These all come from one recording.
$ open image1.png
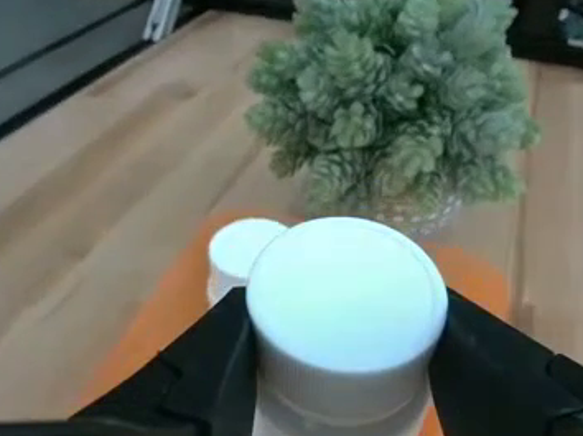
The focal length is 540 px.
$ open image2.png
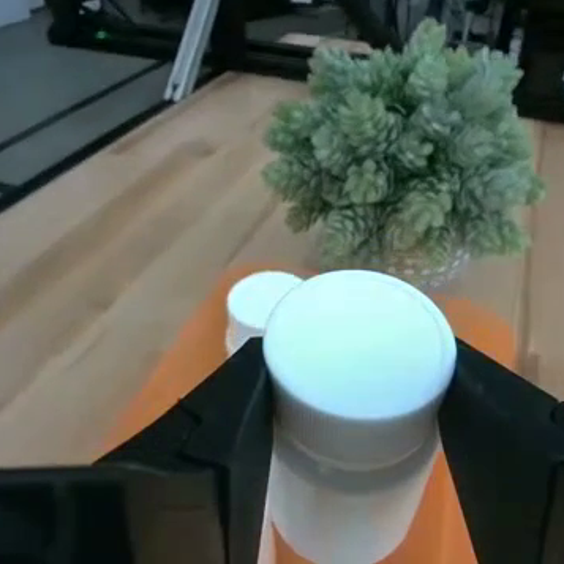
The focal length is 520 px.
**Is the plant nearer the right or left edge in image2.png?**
Right

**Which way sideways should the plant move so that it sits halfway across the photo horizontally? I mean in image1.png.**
Left

